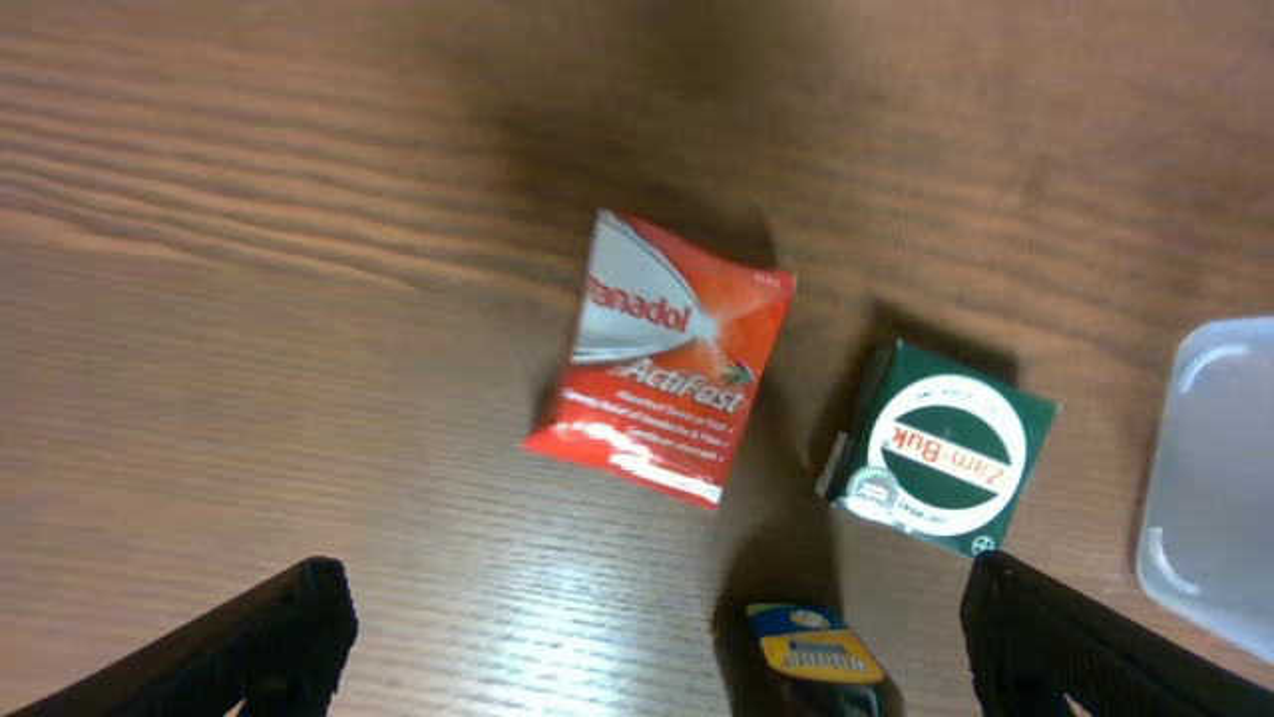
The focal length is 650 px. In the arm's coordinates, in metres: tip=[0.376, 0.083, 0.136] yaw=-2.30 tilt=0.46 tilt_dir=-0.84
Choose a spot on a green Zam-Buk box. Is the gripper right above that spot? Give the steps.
Green Zam-Buk box: at (936, 451)
Where the gripper would land: (619, 462)
Gap right in the picture ≈ 0.111 m
Gap up in the picture ≈ 0.003 m
Picture right, in the arm's axes = (cos(yaw), sin(yaw)) = (cos(-2.30), sin(-2.30)) = (-0.666, -0.746)
Picture up, in the arm's axes = (-sin(yaw), cos(yaw)) = (0.746, -0.666)
Move = gap right × picture right + gap up × picture up = 0.111 × (-0.666, -0.746) + 0.003 × (0.746, -0.666) = (-0.072, -0.085) m
Target = tip + move = (0.376, 0.083) + (-0.072, -0.085) = (0.304, -0.002) m
Distance to move = √((-0.072)² + (-0.085)²) = 0.111 m
Lined up (within 0.02 m)? 0.111 ≥ 0.02, so no
